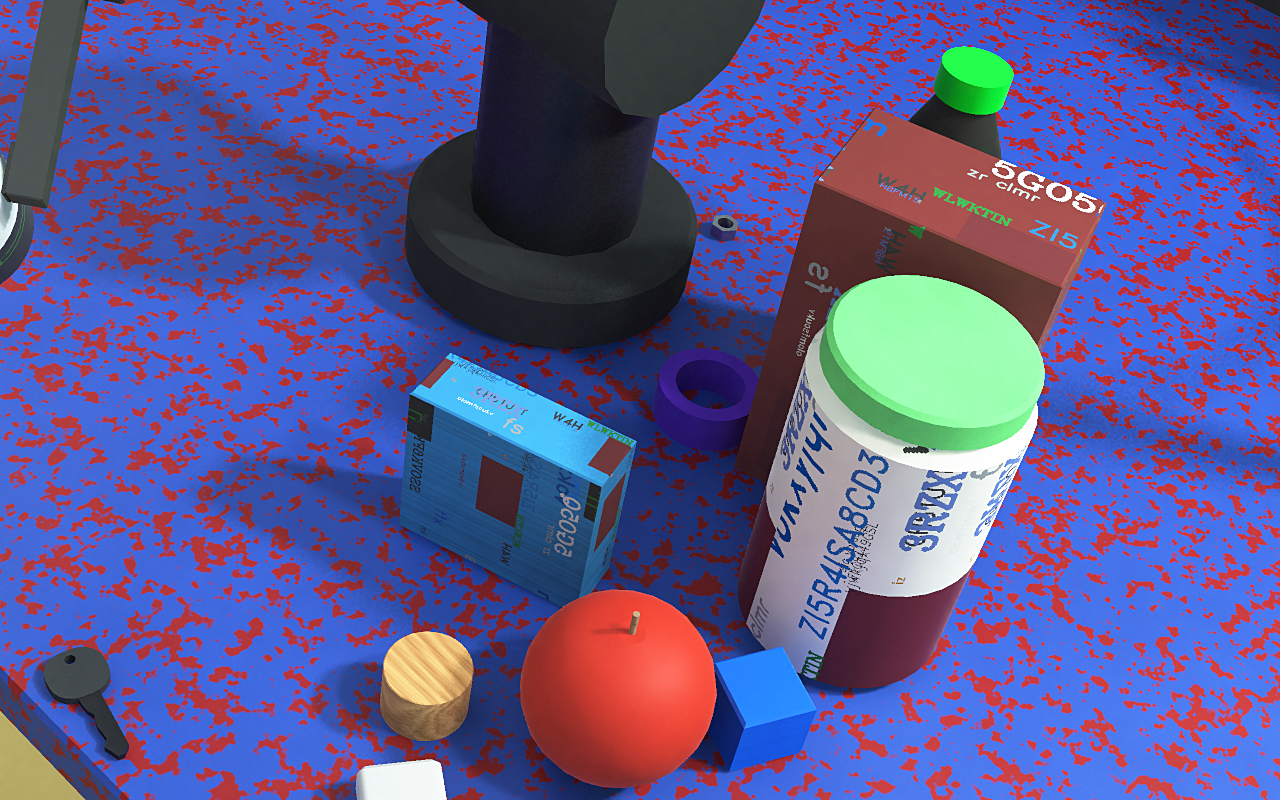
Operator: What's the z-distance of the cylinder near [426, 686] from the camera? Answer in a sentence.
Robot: The estimated depth of the cylinder near [426, 686] from the camera is 596 mm.
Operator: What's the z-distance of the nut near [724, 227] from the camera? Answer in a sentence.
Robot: The estimated depth of the nut near [724, 227] from the camera is 857 mm.
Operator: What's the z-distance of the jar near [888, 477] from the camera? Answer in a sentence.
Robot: The estimated depth of the jar near [888, 477] from the camera is 568 mm.
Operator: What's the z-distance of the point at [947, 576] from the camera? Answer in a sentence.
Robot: The estimated depth of the point at [947, 576] from the camera is 610 mm.
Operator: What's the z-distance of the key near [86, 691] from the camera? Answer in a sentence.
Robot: The estimated depth of the key near [86, 691] from the camera is 595 mm.
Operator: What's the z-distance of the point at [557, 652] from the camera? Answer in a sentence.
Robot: The estimated depth of the point at [557, 652] from the camera is 574 mm.
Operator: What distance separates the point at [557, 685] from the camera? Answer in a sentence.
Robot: The camera sees the point at [557, 685] at a depth of 569 mm.
